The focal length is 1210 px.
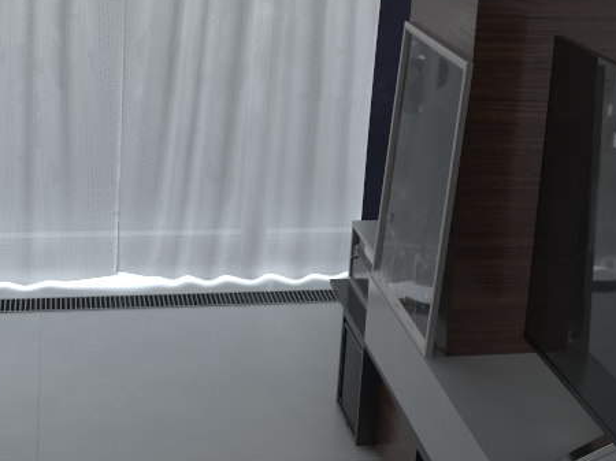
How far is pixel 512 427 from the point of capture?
8.53 ft

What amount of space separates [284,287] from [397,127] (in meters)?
1.48

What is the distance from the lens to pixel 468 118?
2697mm

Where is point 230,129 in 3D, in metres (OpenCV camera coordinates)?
(-0.28, -0.36, 4.32)

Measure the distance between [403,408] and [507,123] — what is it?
0.77 m

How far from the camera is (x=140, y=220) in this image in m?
4.40

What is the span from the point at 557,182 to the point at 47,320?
7.00ft

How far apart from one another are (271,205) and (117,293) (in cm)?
63

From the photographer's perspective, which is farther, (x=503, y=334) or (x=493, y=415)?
(x=503, y=334)

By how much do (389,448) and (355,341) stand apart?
0.31 m

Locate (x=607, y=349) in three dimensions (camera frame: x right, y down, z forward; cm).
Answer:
(58, 23, 239)

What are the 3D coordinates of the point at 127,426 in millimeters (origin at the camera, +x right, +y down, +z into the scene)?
(-497, 532, 3547)

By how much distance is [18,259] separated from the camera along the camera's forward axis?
4361 mm

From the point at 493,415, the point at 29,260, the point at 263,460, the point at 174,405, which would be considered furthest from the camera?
the point at 29,260

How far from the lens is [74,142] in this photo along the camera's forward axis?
4241 mm

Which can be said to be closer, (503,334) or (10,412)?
(503,334)

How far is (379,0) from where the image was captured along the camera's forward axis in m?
4.28

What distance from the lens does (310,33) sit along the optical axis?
426 cm

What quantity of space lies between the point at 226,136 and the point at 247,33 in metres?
0.38

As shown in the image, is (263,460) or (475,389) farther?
(263,460)

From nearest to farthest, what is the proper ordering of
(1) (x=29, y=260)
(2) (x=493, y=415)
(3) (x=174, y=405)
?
(2) (x=493, y=415), (3) (x=174, y=405), (1) (x=29, y=260)

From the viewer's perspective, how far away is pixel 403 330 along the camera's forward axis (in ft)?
9.94

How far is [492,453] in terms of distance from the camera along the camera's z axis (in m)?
2.50
